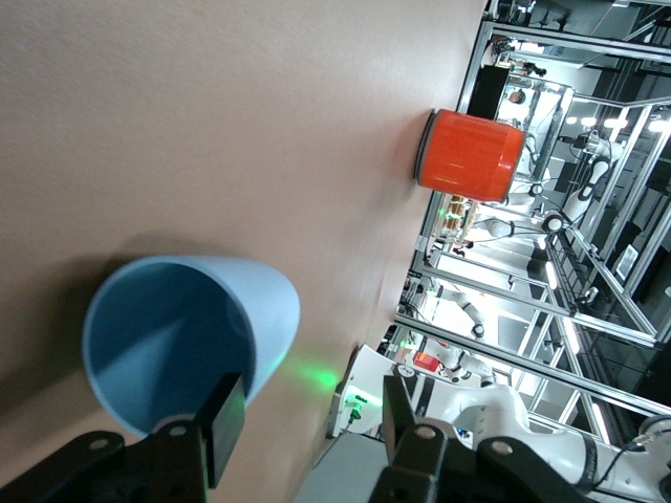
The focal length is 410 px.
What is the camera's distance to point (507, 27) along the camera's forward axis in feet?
5.436

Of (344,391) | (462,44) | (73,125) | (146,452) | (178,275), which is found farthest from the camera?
(462,44)

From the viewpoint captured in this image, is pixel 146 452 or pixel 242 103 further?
pixel 242 103

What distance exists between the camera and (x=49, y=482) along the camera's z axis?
0.092 meters

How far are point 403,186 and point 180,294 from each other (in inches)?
26.68

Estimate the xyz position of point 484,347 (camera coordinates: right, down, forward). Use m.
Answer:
(0.518, 0.324, 1.436)

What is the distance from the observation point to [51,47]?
0.126m

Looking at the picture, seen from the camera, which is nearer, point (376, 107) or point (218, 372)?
point (218, 372)

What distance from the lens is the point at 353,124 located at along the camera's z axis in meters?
0.424

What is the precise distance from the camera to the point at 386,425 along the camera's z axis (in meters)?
0.143

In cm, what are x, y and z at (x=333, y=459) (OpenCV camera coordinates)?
(-1.1, 45.1, 89.6)

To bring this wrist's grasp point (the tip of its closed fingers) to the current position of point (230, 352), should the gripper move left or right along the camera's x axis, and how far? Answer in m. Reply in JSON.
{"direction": "left", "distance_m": 0.051}

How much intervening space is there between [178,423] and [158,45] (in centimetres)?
14.5

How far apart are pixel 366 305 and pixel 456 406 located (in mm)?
274

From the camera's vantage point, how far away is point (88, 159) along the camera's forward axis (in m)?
0.149

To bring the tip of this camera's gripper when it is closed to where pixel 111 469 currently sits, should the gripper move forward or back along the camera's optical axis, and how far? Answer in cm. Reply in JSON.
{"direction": "back", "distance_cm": 6.1}

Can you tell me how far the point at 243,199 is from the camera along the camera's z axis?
0.263 metres

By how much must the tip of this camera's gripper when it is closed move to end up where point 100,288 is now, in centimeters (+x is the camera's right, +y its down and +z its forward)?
(-8.7, -4.9, 0.0)

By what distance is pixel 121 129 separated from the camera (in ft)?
0.520

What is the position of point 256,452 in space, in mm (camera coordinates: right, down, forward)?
(-91, 216, 444)

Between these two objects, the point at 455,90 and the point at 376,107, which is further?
the point at 455,90

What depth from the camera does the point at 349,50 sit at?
35.2cm

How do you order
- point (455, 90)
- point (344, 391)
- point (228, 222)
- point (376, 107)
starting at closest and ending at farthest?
point (228, 222), point (376, 107), point (344, 391), point (455, 90)

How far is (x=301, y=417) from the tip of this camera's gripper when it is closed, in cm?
47.7

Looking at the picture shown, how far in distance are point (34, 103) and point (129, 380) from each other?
116 mm

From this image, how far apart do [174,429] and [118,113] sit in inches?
4.66

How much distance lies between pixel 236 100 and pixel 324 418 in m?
0.705
